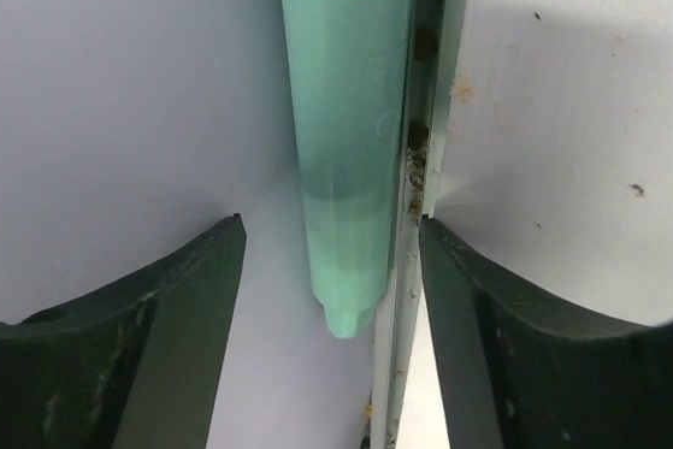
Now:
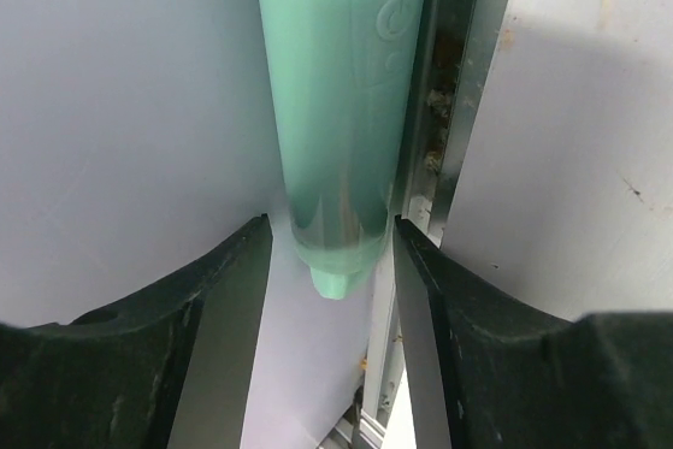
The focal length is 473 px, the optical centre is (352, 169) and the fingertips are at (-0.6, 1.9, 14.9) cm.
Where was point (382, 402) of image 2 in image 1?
[388, 442]
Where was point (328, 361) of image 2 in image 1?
[334, 413]
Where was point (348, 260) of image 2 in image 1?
[359, 296]
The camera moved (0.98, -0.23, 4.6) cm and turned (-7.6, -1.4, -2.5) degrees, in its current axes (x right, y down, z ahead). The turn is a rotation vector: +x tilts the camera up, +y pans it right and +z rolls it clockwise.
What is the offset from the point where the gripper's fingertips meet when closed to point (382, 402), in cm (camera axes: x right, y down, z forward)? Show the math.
In image 1: (388, 442)
Lens distortion: small
Corrected for the turn = (388, 442) rotated by (7.6, 1.4, 2.5) degrees = (387, 366)
Parallax in y = 366 - 402 = -36 px
Pixels from centre = 366 - 169 = 197 px
Depth = (focal length * move down - pixels from centre * move ahead) / parallax = (473 * (-0.23) - 197 * 4.6) / (-36) = (-108.79 - 906.2) / (-36) = -1014.99 / (-36) = 28.2 cm
Right of the camera ~ 1.8 cm
Down from the camera ~ 14.1 cm
Offset = (right, down, depth) - fingertips = (1.8, 14.1, 28.2) - (-0.6, 1.9, 14.9) = (2.4, 12.2, 13.3) cm
Between the fingers? no
